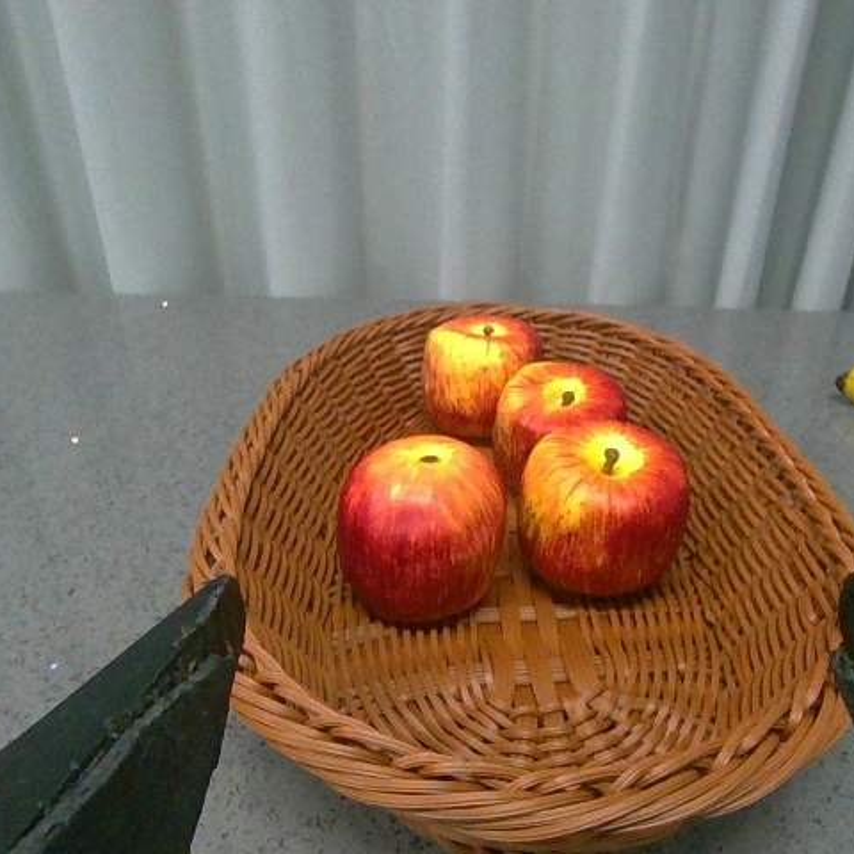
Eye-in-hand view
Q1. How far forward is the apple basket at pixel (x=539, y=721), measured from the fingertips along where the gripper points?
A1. The apple basket at pixel (x=539, y=721) is 8.7 cm ahead.

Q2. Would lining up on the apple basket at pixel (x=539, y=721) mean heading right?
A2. Yes

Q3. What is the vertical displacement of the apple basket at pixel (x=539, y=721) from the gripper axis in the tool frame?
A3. Should be 14.0 cm down.

